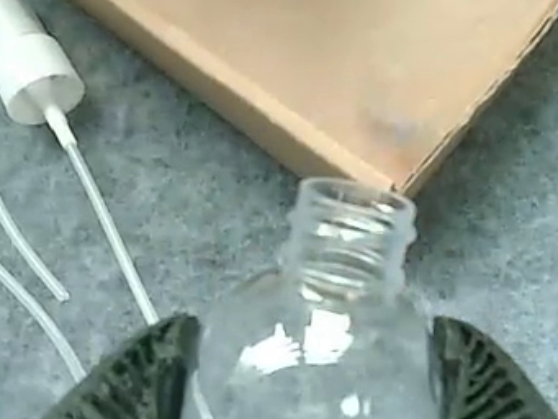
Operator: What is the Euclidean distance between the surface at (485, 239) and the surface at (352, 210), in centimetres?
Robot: 10.0 cm
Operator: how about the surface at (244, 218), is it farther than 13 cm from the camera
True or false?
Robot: true
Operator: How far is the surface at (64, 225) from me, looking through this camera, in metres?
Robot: 0.224 m
